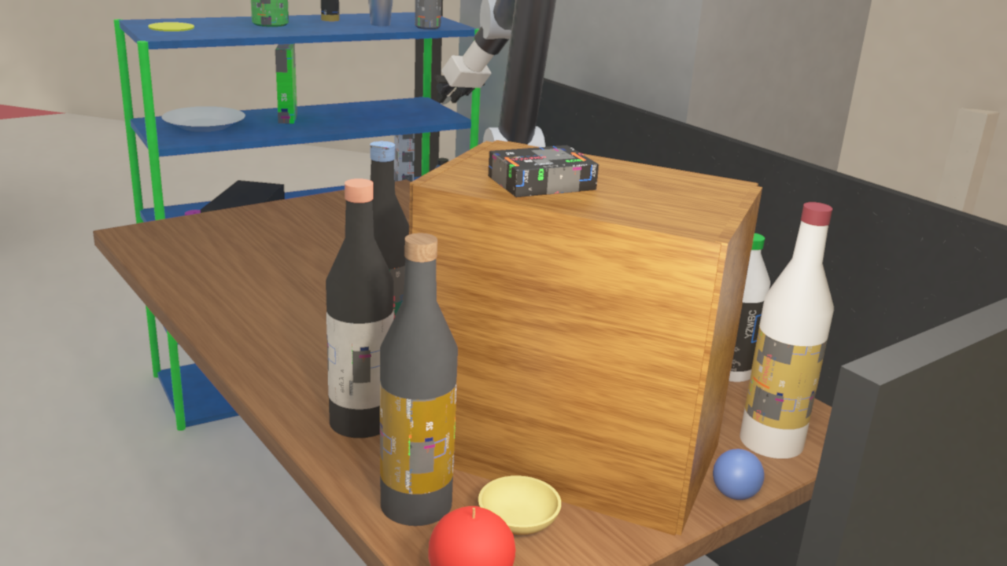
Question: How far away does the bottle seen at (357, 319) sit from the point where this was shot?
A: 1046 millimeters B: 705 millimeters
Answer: A

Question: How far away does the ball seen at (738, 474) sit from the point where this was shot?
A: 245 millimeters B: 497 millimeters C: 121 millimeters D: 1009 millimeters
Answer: D

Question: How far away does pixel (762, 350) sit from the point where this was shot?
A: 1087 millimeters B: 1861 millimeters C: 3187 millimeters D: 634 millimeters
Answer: A

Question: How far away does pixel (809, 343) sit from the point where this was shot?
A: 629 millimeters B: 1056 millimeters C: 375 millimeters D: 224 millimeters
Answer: B

